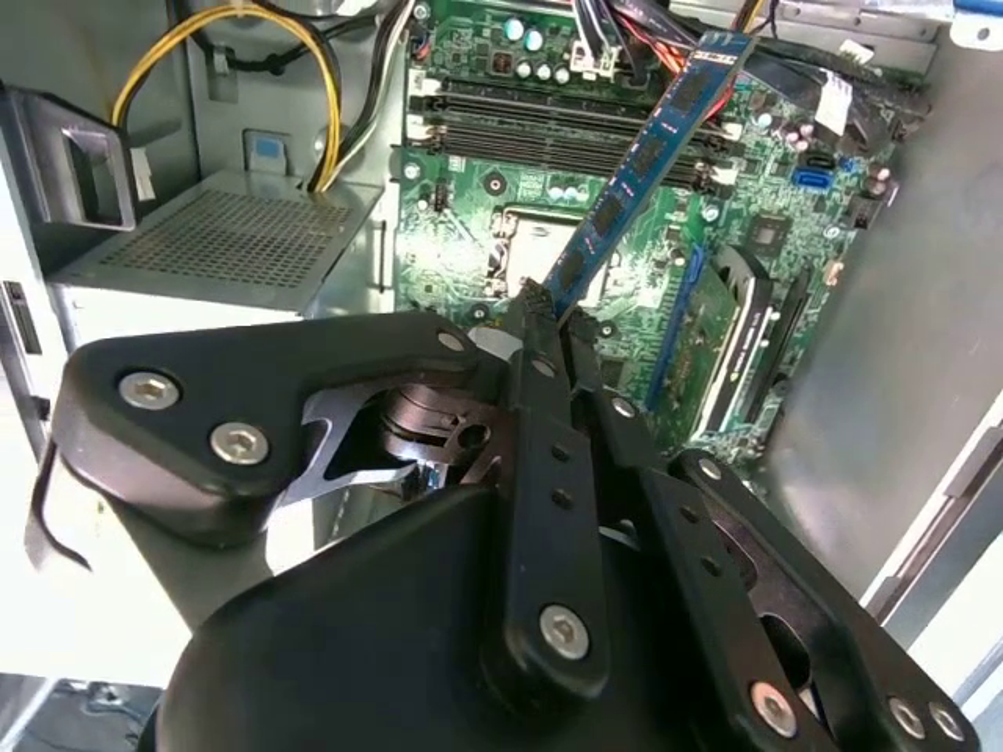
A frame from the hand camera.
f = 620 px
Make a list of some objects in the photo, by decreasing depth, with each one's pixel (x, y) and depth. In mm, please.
- green expansion card: [707, 309], 308 mm
- black cable: [273, 63], 299 mm
- black cable: [383, 43], 283 mm
- perforated metal box: [234, 248], 243 mm
- black cable: [795, 71], 223 mm
- black plastic bracket: [72, 166], 182 mm

